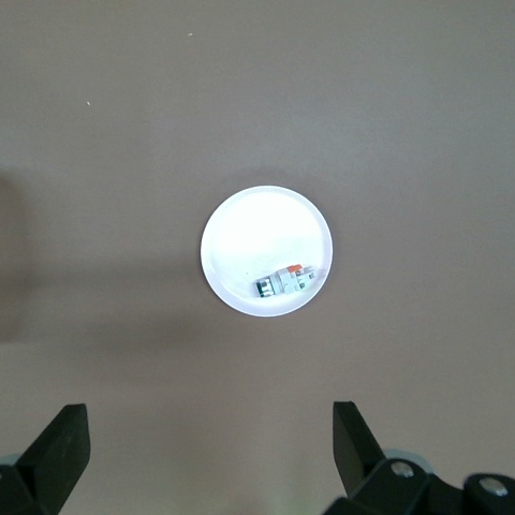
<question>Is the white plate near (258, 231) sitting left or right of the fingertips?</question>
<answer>Right.</answer>
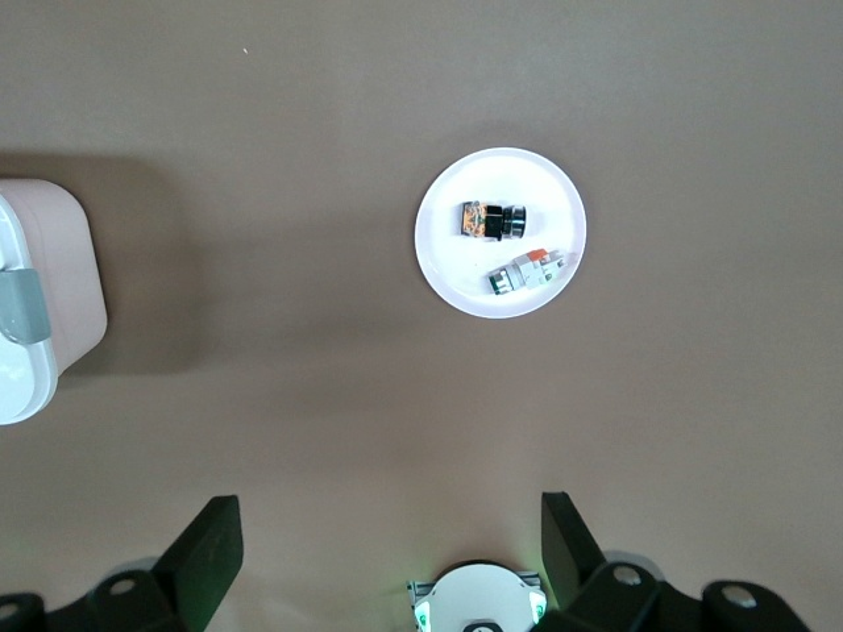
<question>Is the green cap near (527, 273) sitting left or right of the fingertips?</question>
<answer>Right.</answer>
